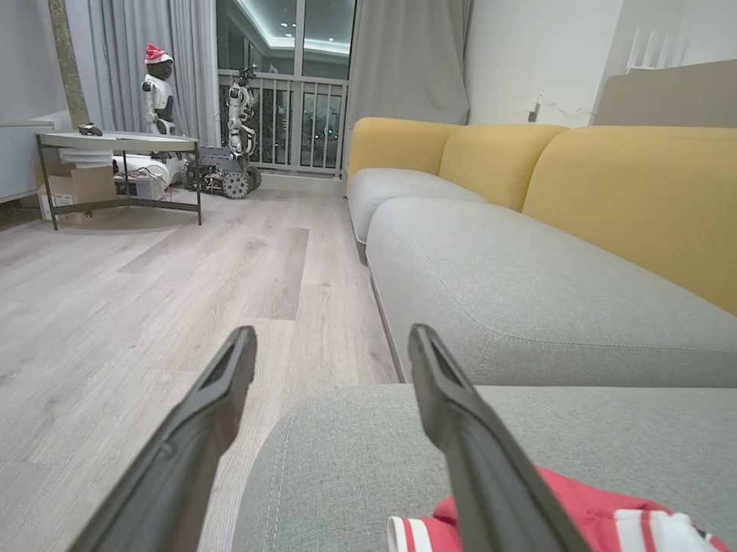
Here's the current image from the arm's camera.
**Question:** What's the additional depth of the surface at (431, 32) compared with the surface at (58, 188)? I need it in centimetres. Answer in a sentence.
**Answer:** Compared with the surface at (58, 188), the surface at (431, 32) is farther from the lens by 144 centimeters.

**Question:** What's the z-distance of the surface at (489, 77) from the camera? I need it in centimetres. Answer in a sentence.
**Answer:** The depth of the surface at (489, 77) is 293 centimeters.

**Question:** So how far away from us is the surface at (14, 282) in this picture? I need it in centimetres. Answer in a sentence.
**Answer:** As far as I can tell, the surface at (14, 282) is 125 centimeters from the camera.

